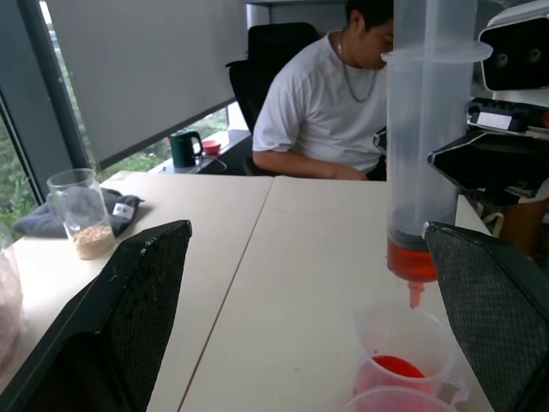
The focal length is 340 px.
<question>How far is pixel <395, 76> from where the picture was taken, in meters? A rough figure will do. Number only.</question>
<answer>0.16</answer>
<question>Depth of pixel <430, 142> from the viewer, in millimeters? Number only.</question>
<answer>162</answer>
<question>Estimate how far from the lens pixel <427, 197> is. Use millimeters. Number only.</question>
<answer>174</answer>
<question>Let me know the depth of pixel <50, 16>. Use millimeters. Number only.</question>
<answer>780</answer>
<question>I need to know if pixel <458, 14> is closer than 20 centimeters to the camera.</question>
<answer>yes</answer>
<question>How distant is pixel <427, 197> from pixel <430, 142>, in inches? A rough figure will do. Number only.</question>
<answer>1</answer>
